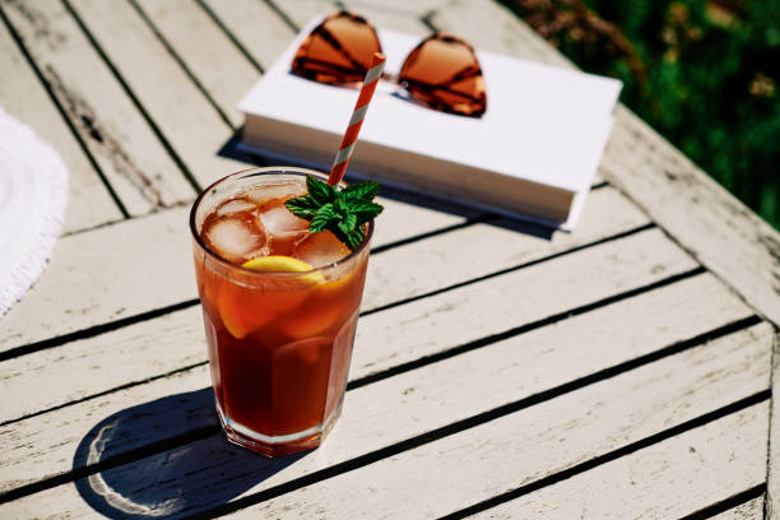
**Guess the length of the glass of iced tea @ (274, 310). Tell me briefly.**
0.129 m, roughly.

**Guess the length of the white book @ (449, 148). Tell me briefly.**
0.221 m, roughly.

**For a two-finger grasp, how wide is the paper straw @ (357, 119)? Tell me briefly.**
I'd estimate 0.005 m.

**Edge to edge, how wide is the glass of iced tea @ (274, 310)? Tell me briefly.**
0.072 m, roughly.

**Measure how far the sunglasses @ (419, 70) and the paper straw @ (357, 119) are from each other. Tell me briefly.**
Best guess: 0.201 m.

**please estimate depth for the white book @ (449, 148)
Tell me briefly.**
Depth: 0.686 m.

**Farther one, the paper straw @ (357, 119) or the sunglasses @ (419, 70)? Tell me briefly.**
Looks like the sunglasses.

